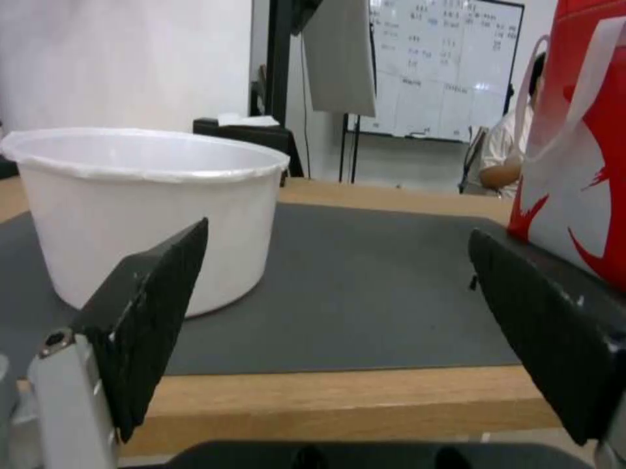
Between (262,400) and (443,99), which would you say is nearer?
(262,400)

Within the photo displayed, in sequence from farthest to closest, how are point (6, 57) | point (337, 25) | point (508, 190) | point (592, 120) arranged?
point (508, 190) → point (337, 25) → point (6, 57) → point (592, 120)

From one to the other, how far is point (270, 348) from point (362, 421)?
0.079 meters

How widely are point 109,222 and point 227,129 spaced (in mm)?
461

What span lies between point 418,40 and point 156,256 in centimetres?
302.1

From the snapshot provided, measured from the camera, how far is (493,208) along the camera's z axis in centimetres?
76.6

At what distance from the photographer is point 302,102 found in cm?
284.1

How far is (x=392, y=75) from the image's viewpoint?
8.934 ft

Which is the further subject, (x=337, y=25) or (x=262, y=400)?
(x=337, y=25)

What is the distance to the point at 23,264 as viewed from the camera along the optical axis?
29.5cm

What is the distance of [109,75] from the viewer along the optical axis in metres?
0.702

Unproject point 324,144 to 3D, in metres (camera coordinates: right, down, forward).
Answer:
(0.112, -0.640, 2.975)

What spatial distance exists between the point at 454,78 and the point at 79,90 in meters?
2.883

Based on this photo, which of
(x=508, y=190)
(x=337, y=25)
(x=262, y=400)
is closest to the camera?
(x=262, y=400)

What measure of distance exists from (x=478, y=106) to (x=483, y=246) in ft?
10.832

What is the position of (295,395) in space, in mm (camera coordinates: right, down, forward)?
(-12, 81, 213)

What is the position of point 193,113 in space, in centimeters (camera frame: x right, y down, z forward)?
(-28.5, -22.0, 75.3)

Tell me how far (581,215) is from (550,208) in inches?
2.16

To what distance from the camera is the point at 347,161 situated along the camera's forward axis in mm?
3001

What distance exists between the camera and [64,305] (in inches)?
9.97

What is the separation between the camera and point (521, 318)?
0.302 ft

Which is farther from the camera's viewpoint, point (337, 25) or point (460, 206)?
point (337, 25)

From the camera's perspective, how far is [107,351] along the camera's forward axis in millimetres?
71
